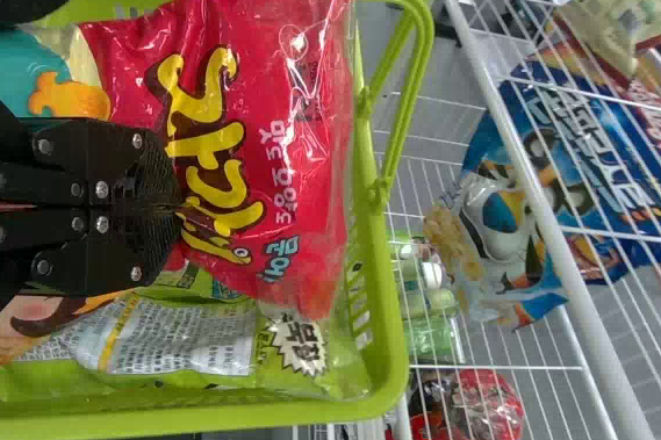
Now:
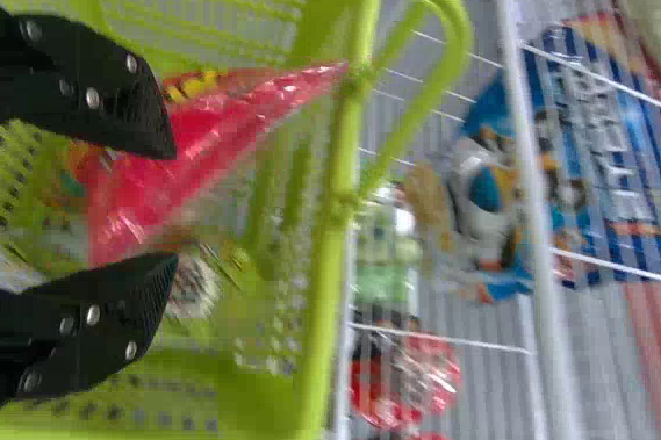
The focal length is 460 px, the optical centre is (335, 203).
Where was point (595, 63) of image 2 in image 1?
[565, 83]
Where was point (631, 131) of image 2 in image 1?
[614, 132]
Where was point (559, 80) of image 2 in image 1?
[539, 104]
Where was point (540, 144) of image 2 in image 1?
[536, 163]
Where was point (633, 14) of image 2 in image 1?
[584, 38]
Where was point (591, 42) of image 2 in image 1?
[559, 67]
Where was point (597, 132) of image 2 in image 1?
[584, 140]
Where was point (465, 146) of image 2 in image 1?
[470, 181]
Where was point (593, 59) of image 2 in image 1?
[563, 81]
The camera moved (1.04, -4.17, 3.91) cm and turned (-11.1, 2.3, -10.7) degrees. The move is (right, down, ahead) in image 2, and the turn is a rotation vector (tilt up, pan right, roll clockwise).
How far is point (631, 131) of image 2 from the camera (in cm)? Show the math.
Same point in image 1: (614, 132)
Lens distortion: small
Without the rotation = (614, 132) rotated by (11.1, -2.3, 10.7) degrees = (616, 94)
Shift in y = 94 - 131 = -37 px
Pixels from centre = 94 - 203 = -109 px
Depth = (focal length × move down - pixels from centre × move ahead) / shift = (460 × (-4.17) - (-109) × 3.91) / (-37) = (-1918.2 - (-426.19)) / (-37) = -1492.01 / (-37) = 40.3 cm
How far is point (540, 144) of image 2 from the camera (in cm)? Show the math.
Same point in image 1: (536, 163)
Lens distortion: small
Without the rotation = (536, 163) rotated by (11.1, -2.3, 10.7) degrees = (532, 110)
Shift in y = 110 - 144 = -34 px
Pixels from centre = 110 - 203 = -93 px
Depth = (focal length × move down - pixels from centre × move ahead) / shift = (460 × (-4.17) - (-93) × 3.91) / (-34) = (-1918.2 - (-363.63)) / (-34) = -1554.57 / (-34) = 45.7 cm
